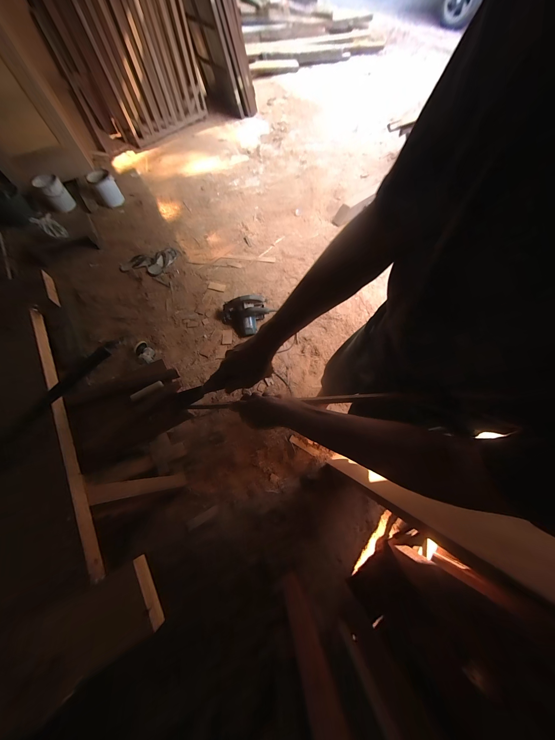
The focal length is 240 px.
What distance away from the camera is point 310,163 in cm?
184.6

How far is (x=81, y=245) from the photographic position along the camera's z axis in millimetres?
1477

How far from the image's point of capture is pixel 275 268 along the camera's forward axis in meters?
1.571

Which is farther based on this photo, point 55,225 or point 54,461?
point 55,225

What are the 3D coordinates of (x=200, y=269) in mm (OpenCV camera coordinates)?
(-490, -644, 1545)

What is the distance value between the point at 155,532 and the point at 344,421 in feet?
2.718

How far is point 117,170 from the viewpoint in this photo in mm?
1842

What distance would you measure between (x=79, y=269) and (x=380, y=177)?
2124mm

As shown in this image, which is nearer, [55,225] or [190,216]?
[55,225]

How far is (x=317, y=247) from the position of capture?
5.204ft

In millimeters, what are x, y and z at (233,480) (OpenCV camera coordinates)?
(-179, 452, 992)

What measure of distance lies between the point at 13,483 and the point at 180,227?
1.771 m

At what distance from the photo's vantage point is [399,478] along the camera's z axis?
0.304m

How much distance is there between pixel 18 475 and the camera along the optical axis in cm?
38.9

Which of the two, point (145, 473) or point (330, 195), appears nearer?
point (145, 473)

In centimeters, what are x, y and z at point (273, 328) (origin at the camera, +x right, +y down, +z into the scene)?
(-0.6, -6.6, 38.9)

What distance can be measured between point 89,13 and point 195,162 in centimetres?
78.8

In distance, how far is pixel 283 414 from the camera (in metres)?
0.405

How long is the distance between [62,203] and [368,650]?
9.129ft

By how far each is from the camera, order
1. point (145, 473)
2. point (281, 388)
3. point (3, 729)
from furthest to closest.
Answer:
point (281, 388) → point (145, 473) → point (3, 729)

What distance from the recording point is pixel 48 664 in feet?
1.003

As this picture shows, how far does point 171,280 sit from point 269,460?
4.008 feet

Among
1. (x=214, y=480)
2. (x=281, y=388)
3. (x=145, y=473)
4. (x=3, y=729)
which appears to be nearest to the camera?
(x=3, y=729)
